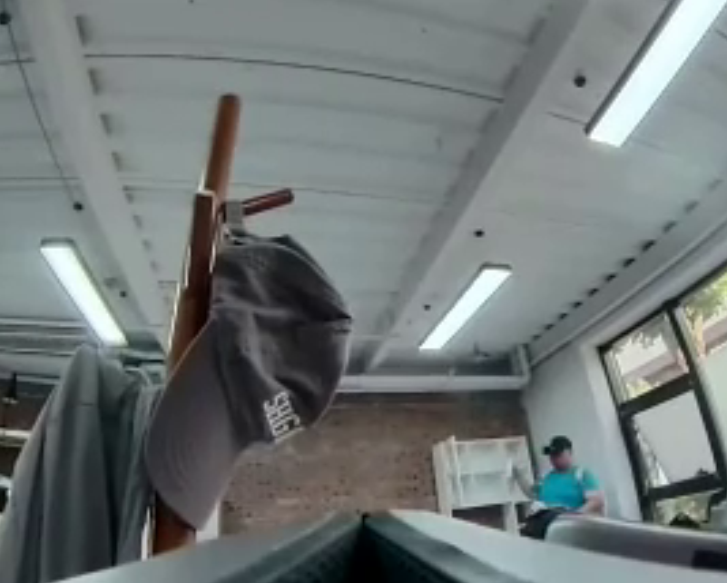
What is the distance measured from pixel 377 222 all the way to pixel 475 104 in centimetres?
90.2

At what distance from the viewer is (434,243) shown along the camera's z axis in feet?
8.12

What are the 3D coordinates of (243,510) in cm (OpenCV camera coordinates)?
(-105.8, 191.4, 323.8)

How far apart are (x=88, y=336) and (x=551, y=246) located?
3750 mm

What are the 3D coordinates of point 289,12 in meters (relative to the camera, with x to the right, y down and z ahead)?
(-0.271, -1.037, 1.364)

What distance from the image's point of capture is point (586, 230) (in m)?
2.62

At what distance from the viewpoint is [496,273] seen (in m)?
2.36

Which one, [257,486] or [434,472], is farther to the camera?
[434,472]

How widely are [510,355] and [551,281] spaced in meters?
1.37

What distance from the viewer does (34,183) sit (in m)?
1.87

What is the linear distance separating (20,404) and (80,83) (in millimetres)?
3365

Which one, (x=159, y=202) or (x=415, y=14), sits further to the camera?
(x=159, y=202)

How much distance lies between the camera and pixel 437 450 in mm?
3773

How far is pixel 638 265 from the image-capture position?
2.92 metres

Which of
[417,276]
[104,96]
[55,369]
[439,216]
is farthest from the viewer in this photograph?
[55,369]

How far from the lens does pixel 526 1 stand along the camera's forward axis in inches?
53.25

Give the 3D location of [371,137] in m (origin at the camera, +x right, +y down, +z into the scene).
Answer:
(0.038, -0.733, 1.898)

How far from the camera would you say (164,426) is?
0.852ft

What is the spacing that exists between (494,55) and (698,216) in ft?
6.65

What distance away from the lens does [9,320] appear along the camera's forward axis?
288.2 centimetres

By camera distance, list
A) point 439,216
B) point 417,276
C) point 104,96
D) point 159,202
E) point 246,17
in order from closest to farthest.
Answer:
point 246,17
point 104,96
point 159,202
point 439,216
point 417,276

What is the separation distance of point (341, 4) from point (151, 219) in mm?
1578

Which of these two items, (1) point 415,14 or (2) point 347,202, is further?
(2) point 347,202
